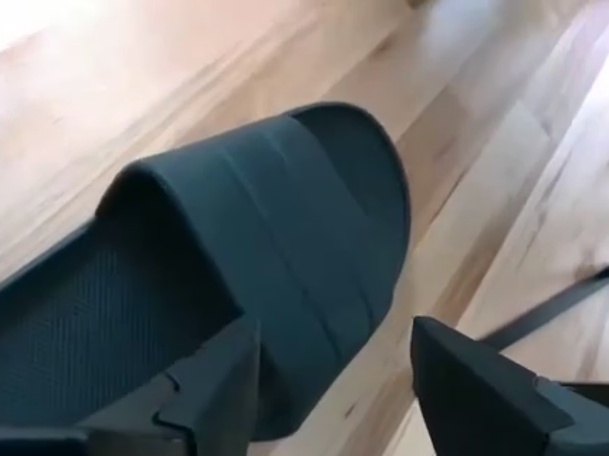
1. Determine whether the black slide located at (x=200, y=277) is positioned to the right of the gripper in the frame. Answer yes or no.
No.
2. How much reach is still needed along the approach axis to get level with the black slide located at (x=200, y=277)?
26 mm.
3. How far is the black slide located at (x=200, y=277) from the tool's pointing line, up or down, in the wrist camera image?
Up by 5 mm.
